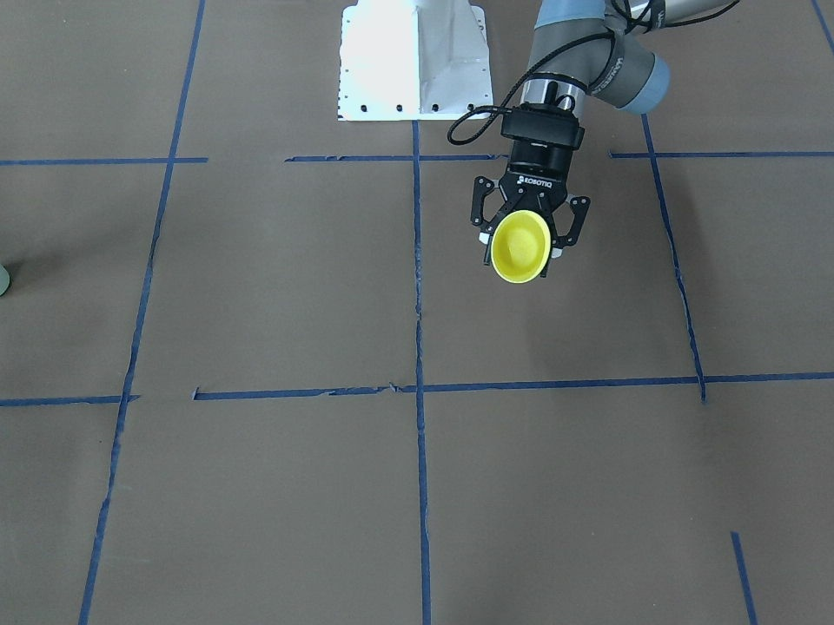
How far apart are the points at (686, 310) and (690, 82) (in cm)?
46.6
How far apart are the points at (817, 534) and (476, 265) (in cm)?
58.6
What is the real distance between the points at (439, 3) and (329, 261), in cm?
42.7
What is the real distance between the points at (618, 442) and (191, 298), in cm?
64.2
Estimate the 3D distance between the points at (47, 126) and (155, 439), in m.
0.587
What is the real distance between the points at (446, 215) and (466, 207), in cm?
3.5
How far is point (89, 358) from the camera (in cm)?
83.6
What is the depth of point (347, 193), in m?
0.964
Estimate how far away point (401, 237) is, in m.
0.929
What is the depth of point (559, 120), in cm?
63.1
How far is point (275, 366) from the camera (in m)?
0.841
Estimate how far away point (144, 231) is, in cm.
91.8
